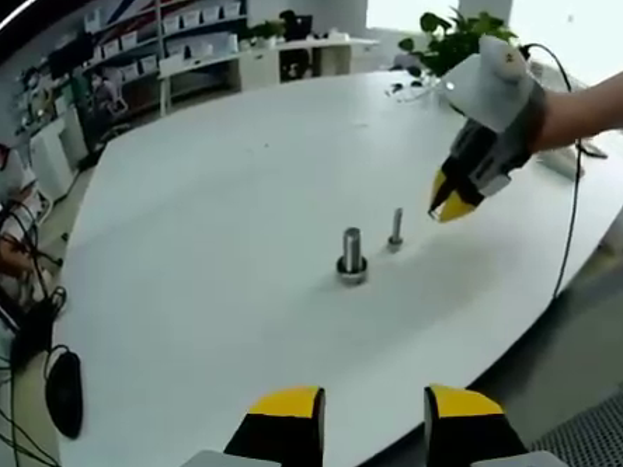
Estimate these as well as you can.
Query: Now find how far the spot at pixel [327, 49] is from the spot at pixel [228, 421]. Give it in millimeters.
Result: Approximately 3805 mm.
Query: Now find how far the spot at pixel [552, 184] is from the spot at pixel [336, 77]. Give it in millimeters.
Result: Approximately 984 mm.
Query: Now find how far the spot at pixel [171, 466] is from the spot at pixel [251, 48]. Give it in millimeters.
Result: Approximately 3610 mm.
